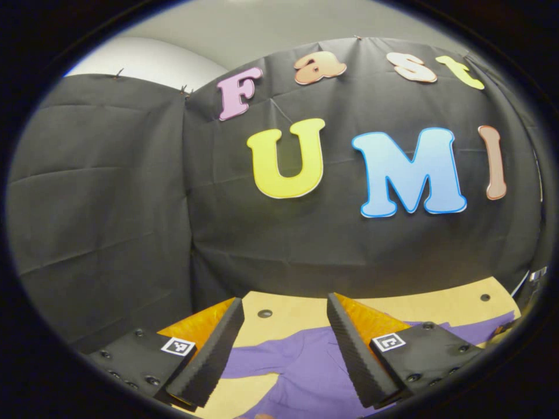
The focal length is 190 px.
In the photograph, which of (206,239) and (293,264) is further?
(206,239)

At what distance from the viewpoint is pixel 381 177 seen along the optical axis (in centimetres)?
58.5

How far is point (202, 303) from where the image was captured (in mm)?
1083

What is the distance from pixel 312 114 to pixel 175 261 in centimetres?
115.8

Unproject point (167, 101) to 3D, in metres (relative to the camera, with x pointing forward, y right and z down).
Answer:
(1.022, -0.868, -0.964)

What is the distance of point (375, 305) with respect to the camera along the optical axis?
571mm

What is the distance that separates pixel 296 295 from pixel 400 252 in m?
0.502

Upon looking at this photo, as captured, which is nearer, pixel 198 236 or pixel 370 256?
pixel 370 256

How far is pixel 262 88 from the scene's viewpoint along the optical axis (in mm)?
797

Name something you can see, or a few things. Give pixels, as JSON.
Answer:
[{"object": "purple garment", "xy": [293, 361]}]

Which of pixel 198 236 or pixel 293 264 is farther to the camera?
pixel 198 236

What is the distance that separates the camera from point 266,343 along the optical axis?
1.488 feet

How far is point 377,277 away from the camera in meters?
0.616

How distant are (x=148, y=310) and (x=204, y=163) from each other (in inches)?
39.71

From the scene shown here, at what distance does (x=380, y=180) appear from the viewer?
58.8 centimetres

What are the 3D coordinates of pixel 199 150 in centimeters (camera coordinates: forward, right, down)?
(100.2, -48.3, -40.7)

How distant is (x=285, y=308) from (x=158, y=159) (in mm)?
1186

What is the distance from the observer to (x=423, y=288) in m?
0.533
